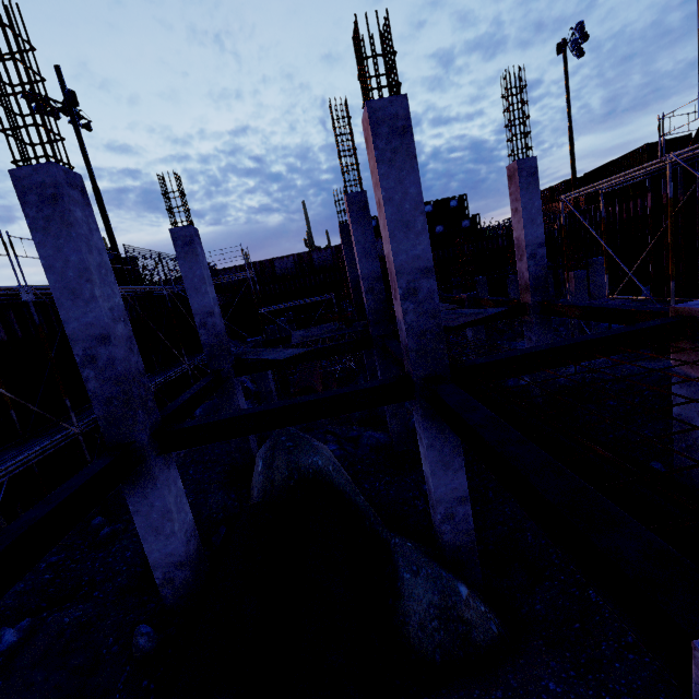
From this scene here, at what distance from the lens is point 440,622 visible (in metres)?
5.74

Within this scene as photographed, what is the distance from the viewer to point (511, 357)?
6.04 meters

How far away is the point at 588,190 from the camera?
11.2 meters

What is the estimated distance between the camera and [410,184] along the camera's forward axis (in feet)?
16.9

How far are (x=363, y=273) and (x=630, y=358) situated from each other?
10.1 meters

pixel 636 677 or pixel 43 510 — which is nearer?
pixel 43 510

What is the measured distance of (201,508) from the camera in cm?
959

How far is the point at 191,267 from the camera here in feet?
32.4

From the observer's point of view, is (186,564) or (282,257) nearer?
(186,564)

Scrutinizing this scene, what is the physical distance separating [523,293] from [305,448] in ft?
27.3

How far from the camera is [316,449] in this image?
7.78 meters

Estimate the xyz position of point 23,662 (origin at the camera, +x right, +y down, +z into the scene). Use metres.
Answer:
(-5.35, 5.13, 5.73)

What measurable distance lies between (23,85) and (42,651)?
28.7 ft

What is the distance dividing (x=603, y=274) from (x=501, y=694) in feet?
75.0

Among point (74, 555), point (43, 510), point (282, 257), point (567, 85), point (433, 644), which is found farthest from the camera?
point (282, 257)

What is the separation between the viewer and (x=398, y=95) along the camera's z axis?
16.2ft

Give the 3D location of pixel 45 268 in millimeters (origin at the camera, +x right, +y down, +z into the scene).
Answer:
(-4369, -1169, 5020)

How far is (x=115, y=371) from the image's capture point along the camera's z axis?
5344 millimetres

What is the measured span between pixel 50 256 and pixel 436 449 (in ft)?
21.5

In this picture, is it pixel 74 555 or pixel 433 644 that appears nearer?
pixel 433 644

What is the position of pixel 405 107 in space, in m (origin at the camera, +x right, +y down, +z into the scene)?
(0.80, -3.44, 4.97)

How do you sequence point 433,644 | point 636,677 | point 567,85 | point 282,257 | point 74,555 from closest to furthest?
point 636,677, point 433,644, point 74,555, point 567,85, point 282,257

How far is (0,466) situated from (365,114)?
33.9 ft
